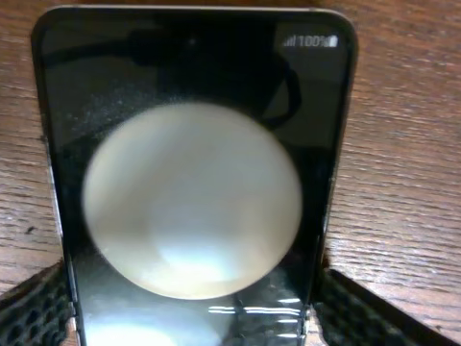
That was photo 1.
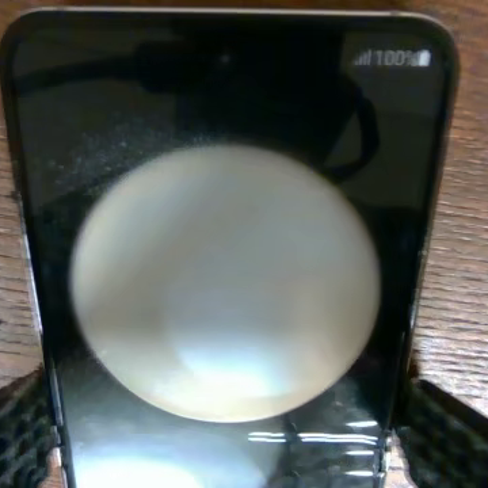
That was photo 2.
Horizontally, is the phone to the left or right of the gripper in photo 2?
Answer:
Left
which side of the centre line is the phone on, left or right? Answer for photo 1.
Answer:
Left
